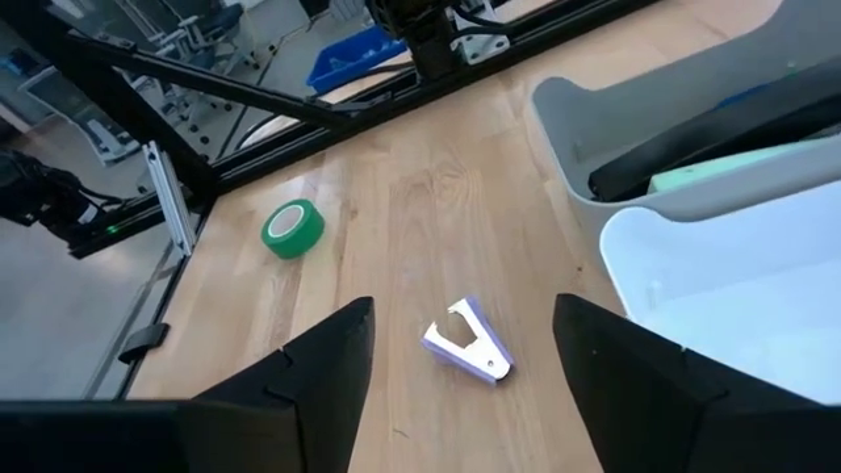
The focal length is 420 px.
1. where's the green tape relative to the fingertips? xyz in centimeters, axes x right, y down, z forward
(-13.5, -2.7, 30.5)
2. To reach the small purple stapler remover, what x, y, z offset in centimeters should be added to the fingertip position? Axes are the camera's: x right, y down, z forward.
(2.6, 5.4, 14.3)
